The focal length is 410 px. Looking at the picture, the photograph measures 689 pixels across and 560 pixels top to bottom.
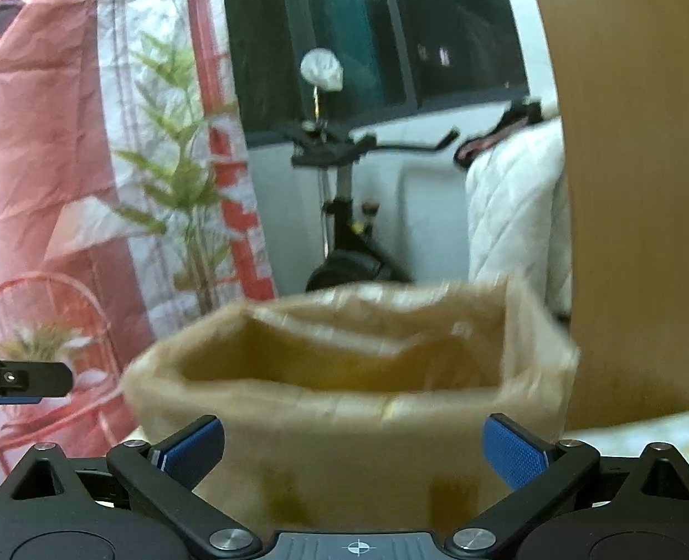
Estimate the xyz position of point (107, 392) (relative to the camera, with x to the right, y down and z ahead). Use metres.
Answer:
(-0.617, 0.277, 0.904)

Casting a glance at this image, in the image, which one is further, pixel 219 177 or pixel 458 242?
pixel 458 242

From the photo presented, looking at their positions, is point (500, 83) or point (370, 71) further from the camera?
point (370, 71)

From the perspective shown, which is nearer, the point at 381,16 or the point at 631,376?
the point at 631,376

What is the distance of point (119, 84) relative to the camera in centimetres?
86.3

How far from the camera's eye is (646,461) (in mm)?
65

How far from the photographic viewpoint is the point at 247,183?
1.151 metres

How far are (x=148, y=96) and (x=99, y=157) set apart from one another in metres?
0.212

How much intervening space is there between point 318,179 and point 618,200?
1.394 metres

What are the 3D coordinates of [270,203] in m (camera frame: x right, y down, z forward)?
(-0.297, -0.309, 1.616)

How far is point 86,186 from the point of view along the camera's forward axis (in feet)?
2.770

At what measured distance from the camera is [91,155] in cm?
84.1

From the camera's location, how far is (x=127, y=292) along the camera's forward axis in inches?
36.96

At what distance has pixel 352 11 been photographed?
1.575m

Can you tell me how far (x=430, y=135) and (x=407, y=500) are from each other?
130.8cm

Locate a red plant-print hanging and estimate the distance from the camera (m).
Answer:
[68, 184], 0.812 m

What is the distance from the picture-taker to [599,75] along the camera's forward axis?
15.88 inches

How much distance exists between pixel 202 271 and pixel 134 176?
322 mm
